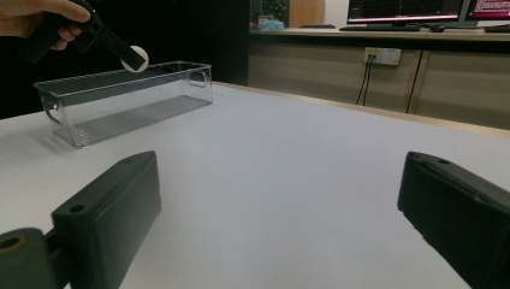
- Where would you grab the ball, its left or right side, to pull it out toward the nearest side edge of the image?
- Left.
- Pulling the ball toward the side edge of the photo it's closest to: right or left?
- Left.
